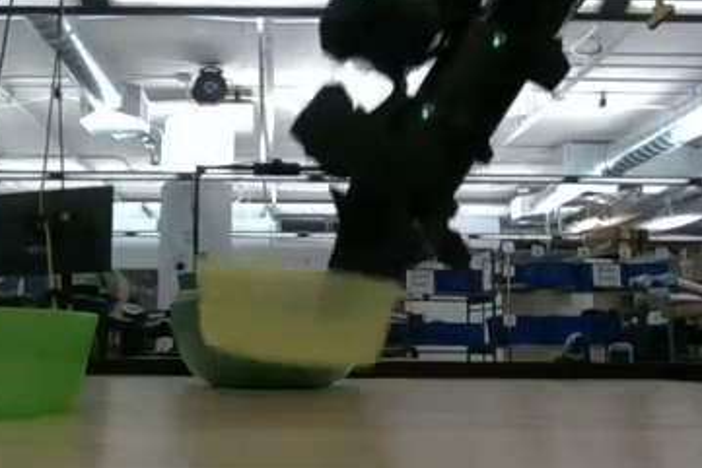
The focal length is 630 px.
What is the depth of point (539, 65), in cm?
39.4
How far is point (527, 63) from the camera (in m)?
0.39
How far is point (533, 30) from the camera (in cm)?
40.9
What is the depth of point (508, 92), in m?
0.39
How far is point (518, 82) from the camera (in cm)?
39.3
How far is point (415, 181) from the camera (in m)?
0.38
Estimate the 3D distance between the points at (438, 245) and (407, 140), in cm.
11.0
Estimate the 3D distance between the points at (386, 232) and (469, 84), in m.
0.10
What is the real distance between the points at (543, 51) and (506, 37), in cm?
2.7
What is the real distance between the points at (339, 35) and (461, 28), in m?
0.08
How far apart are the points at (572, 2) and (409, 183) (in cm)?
14.8
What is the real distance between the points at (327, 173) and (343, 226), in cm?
8.0
